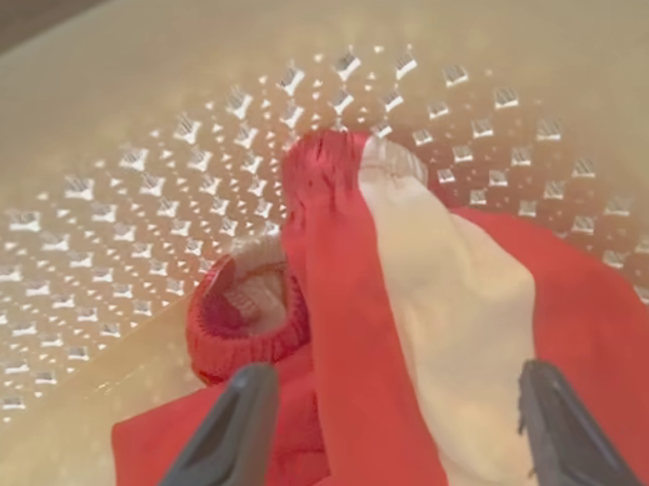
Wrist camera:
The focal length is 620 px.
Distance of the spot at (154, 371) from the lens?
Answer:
8.7 in.
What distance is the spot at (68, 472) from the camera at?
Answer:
8.7 in.
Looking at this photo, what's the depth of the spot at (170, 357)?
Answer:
8.7 in.
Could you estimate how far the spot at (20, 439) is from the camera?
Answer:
8.2 in.
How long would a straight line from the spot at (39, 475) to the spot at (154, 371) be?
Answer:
2.1 in.
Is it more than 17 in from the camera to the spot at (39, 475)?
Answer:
Nope.
